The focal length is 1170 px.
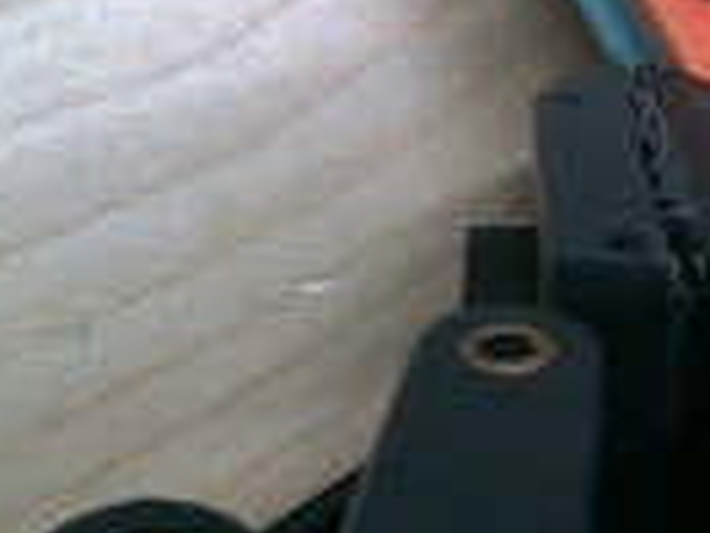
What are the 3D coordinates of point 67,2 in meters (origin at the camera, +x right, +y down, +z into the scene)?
(-0.024, -0.023, 0.102)

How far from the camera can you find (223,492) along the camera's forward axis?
100 millimetres

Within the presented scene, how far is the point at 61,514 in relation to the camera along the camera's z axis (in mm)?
96

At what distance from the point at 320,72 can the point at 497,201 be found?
21 mm

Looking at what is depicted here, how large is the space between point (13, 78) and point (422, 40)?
0.04 meters

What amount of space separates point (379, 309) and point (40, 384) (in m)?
0.03

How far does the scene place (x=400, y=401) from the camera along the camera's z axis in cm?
7.0

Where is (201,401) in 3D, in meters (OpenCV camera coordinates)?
(-0.012, 0.011, 0.101)

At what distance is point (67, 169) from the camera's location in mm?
100

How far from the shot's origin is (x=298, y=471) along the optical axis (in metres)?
0.10

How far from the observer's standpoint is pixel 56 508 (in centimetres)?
9.6

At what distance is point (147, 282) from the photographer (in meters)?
0.10

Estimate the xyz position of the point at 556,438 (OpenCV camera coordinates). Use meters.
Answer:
(0.011, 0.009, 0.065)

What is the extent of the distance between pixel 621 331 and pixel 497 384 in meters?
0.01

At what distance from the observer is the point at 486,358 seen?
0.247 ft

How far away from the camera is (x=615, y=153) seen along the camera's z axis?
0.286 ft

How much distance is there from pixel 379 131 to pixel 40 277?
0.03 meters

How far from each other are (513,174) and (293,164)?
2.2 cm
